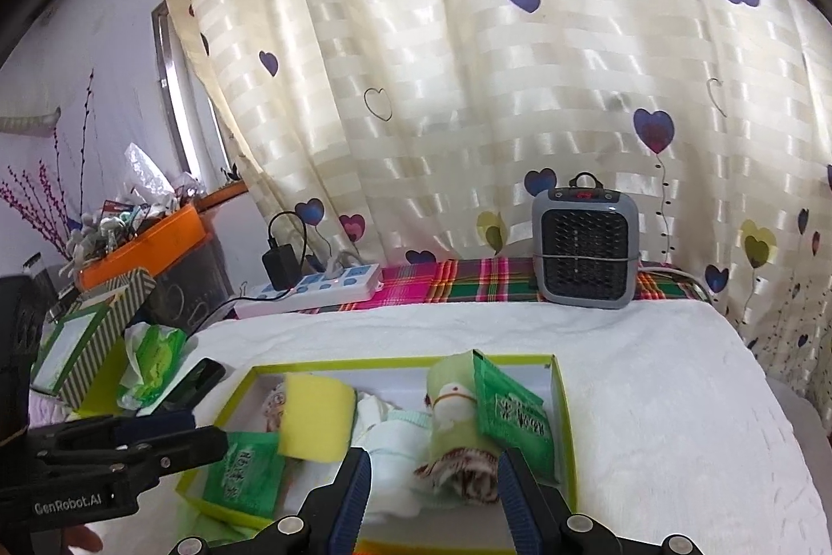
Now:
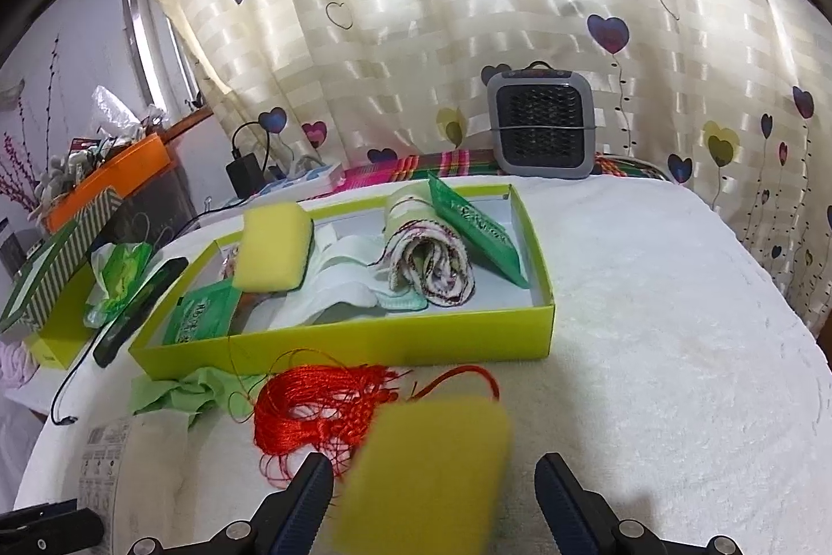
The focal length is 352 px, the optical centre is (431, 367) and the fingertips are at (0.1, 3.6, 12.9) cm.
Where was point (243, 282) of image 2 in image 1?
[290, 450]
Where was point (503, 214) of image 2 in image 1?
[542, 384]
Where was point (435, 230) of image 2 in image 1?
[479, 461]
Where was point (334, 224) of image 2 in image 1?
[377, 397]
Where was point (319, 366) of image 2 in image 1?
out of view
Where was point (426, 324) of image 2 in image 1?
[463, 549]
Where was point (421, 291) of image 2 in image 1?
[461, 494]
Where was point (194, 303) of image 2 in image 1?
[238, 448]
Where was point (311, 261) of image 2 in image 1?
[356, 431]
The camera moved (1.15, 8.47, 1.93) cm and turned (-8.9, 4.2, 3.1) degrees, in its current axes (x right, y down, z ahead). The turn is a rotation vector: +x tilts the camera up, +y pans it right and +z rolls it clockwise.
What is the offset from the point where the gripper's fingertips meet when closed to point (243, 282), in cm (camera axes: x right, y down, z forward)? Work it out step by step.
Match in image 1: (290, 450)
Lens distortion: too large to triangulate
Estimated depth ~ 20.3 cm
Right of the camera ~ -12.4 cm
Down from the camera ~ -5.7 cm
From the fingertips = (right, down, depth) - fingertips = (-12.4, -5.7, 20.3) - (0.1, 3.6, 12.9) = (-12.5, -9.3, 7.4) cm
Between the fingers? no
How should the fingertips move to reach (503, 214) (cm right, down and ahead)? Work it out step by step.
Match in image 1: (542, 384)
Lens distortion: too large to triangulate
Estimated depth ~ 24.9 cm
Right of the camera ~ 5.5 cm
Down from the camera ~ -11.9 cm
From the fingertips = (right, down, depth) - fingertips = (5.5, -11.9, 24.9) - (0.1, 3.6, 12.9) = (5.4, -15.5, 12.0) cm
Between the fingers? no
